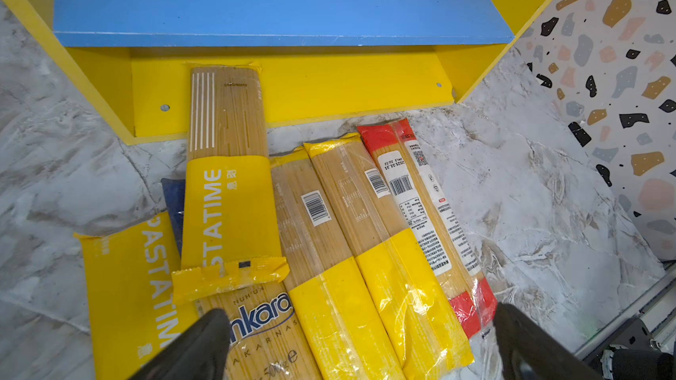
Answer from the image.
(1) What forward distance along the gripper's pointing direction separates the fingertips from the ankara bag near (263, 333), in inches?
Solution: 3.9 in
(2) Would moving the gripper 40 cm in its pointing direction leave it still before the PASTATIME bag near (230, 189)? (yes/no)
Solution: no
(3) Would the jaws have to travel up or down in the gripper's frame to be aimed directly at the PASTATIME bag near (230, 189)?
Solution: down
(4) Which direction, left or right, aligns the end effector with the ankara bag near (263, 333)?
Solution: left
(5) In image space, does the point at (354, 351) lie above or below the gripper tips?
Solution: below
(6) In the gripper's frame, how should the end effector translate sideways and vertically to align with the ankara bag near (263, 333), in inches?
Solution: 3.6 in to the left; 5.8 in down
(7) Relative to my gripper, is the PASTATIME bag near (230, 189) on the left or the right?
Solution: left
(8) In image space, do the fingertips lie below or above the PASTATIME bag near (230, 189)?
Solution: below
